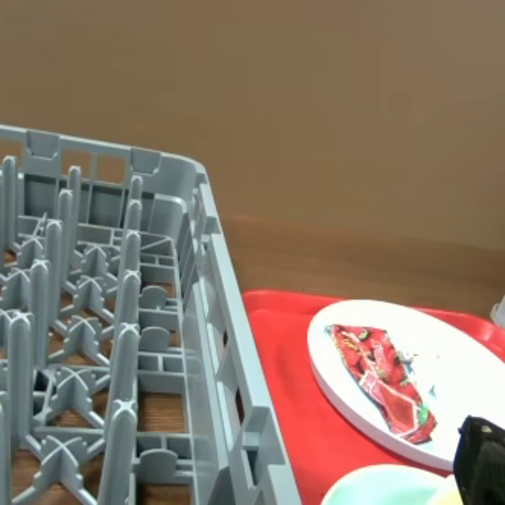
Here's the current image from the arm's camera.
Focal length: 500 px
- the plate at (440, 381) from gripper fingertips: 14.4 inches
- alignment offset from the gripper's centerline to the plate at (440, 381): 7.2 inches to the right / 7.5 inches down
